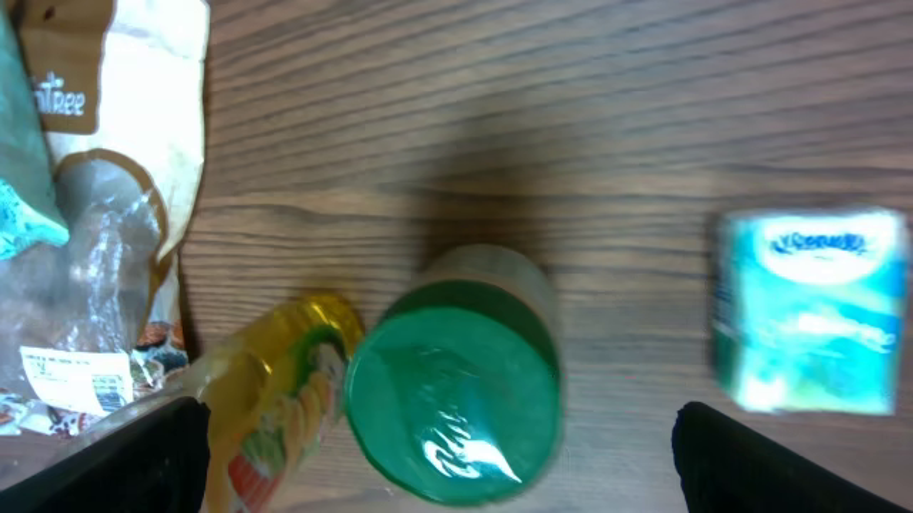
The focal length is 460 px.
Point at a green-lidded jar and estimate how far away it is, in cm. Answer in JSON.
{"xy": [454, 372], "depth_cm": 12.4}
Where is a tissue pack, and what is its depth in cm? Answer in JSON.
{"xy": [813, 262], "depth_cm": 15.8}
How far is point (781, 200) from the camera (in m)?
0.18
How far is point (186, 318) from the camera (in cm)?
24.6
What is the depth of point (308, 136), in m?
0.21
